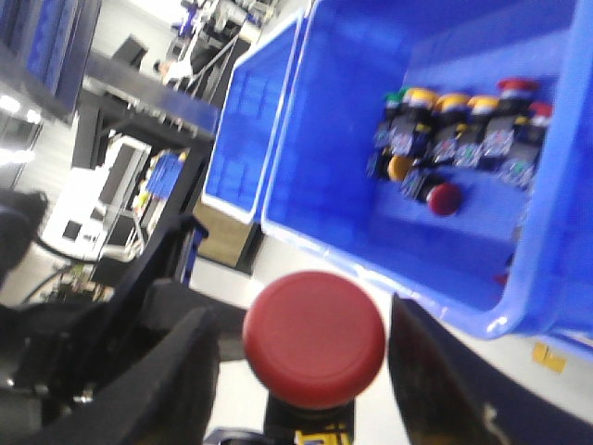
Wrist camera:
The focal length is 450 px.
I need the distance between the fingertips and the red button at pixel 313,333. I need it in centimeters.
0.9cm.
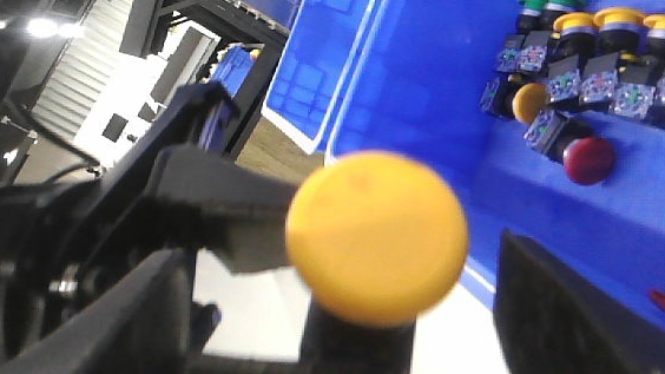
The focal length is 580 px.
I need the distance between the fingertips and the yellow button at pixel 376,225. I need it in centimeters.
1.4cm.
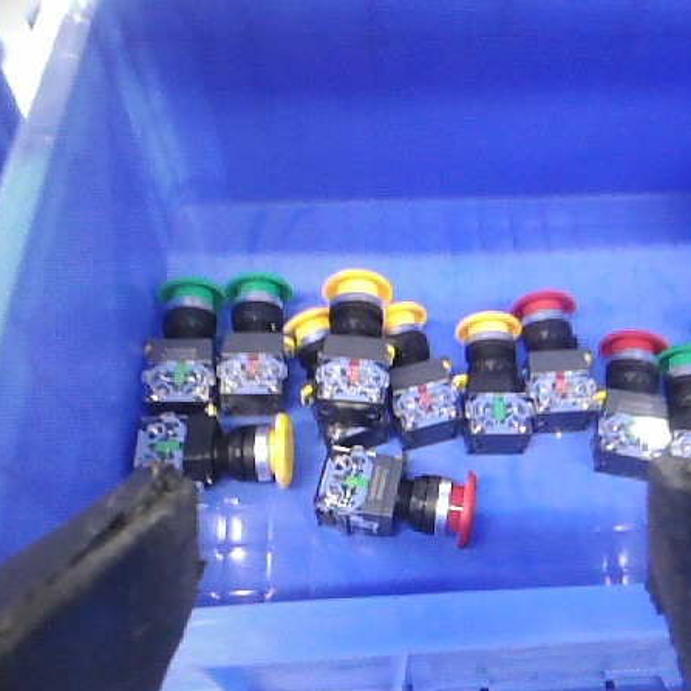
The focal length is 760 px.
I need the distance between the fingertips and the blue crate at pixel 650,158. I need it in centimeters.
43.4cm.
